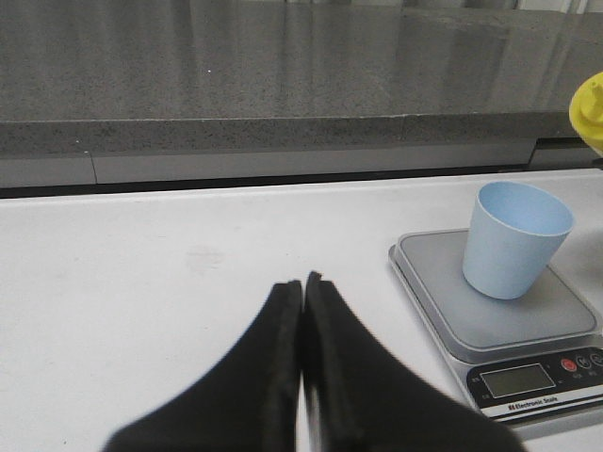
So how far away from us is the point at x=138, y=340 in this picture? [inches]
I'd say 15.4 in.
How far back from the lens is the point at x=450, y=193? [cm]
It's about 61.5 cm away.
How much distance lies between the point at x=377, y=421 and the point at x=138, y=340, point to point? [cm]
approx 37.1 cm
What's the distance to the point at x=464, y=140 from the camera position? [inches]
About 24.4 in.
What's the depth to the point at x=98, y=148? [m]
It's roughly 0.519 m from the lens.
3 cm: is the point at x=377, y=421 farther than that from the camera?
yes
